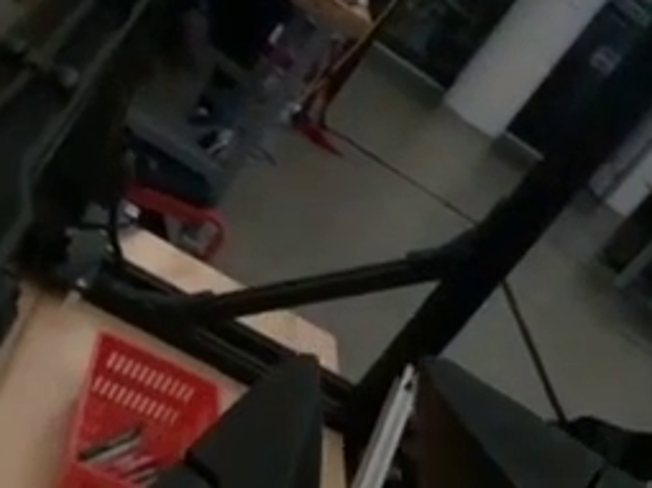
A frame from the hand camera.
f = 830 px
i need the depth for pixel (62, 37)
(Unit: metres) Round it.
0.35 metres.
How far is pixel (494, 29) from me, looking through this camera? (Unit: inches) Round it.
218 inches.
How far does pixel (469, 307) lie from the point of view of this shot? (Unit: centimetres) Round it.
79 centimetres.
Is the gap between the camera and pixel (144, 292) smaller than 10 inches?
No.
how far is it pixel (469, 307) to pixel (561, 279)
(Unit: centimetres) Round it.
472 centimetres.
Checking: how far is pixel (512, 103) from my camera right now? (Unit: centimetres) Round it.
565 centimetres.
